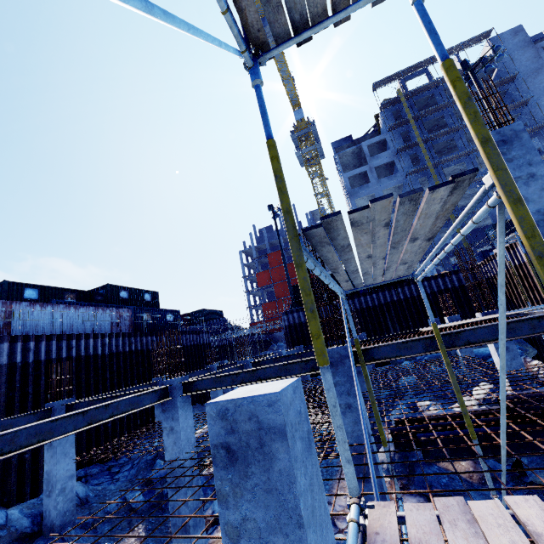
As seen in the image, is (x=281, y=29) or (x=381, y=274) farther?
(x=381, y=274)

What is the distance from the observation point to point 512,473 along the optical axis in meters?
7.46

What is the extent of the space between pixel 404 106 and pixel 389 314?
33.0m

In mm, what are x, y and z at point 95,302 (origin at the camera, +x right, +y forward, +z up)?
(-15573, 24016, -2664)

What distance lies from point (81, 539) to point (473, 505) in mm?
12594

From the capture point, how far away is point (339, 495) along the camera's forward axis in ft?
13.3

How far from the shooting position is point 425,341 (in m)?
6.18

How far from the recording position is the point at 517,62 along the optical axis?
36.8 m

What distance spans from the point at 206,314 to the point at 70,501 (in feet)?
118

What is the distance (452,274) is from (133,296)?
27.9 meters

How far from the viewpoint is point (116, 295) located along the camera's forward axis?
24.3m

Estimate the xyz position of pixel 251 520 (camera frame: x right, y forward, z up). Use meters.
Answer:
(-0.14, 1.80, -1.65)

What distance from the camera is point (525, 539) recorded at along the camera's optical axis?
1316 mm

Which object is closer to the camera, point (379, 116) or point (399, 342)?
point (399, 342)

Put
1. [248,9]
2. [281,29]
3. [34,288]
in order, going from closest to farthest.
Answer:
[248,9], [281,29], [34,288]

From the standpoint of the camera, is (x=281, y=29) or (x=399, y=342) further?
(x=399, y=342)

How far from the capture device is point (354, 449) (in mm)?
6043

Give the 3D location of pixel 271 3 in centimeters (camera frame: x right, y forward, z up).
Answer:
(0, 239, 236)

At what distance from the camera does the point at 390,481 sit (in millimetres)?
8297

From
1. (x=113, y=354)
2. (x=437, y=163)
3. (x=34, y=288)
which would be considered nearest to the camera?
(x=113, y=354)

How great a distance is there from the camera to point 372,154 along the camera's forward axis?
45.4m

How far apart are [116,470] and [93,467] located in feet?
3.83

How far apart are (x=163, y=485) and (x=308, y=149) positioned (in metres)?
58.8
